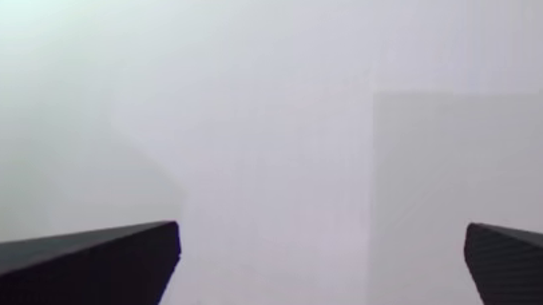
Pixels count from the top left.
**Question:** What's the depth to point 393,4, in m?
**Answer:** 0.848 meters.

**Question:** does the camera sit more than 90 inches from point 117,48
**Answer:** No.

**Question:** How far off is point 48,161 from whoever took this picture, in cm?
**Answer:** 92.6 centimeters.

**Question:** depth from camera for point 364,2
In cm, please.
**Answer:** 86.8 centimeters.

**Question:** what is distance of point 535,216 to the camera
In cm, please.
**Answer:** 63.6 centimeters.

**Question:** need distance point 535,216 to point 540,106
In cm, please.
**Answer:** 19.9 centimeters.

